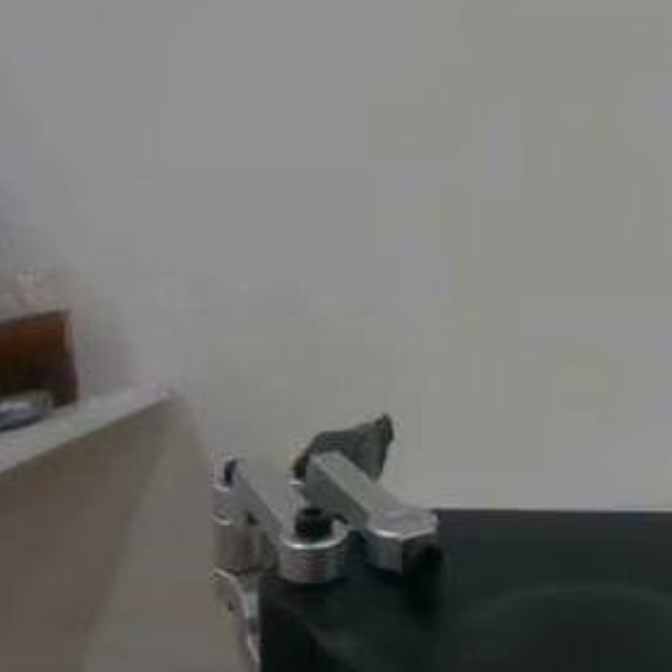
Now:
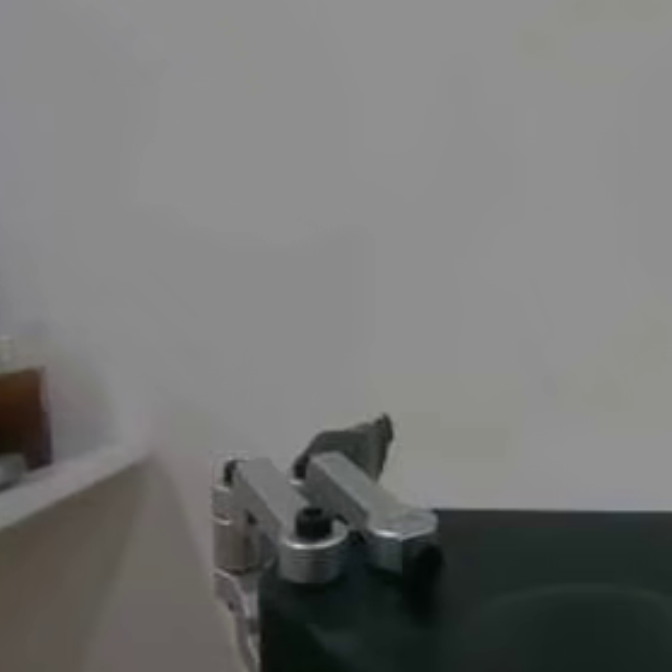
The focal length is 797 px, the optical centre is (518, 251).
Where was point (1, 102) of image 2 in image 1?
[22, 50]
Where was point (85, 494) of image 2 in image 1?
[109, 432]
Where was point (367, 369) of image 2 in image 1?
[379, 315]
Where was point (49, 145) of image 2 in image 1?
[69, 93]
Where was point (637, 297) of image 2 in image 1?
[644, 246]
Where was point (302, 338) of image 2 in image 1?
[316, 284]
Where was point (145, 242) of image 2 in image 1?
[164, 188]
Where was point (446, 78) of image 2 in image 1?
[458, 27]
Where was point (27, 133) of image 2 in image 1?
[48, 81]
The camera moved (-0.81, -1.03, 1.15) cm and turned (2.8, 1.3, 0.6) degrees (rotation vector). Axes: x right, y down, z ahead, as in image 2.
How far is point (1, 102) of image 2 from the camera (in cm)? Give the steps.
Match in image 1: (22, 50)
Lens distortion: small
With the camera's turn undone = (22, 50) rotated by (-2.8, -1.3, -0.6) degrees = (0, 94)
Disparity in y = 94 - 102 = -8 px, too small to triangulate
Estimated depth ≈ 76.4 cm
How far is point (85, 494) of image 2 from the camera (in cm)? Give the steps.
Match in image 1: (109, 432)
Lens distortion: small
With the camera's turn undone = (109, 432) rotated by (-2.8, -1.3, -0.6) degrees = (83, 480)
Disparity in y = 480 - 494 = -14 px
Pixels from centre = 480 - 251 = 229 px
Depth = (focal length · move down - pixels from centre · move ahead) / disparity = (797 · (-1.03) - 229 · 1.15) / (-14) = (-820.91 - 263.35) / (-14) = -1084.26 / (-14) = 77.4 cm
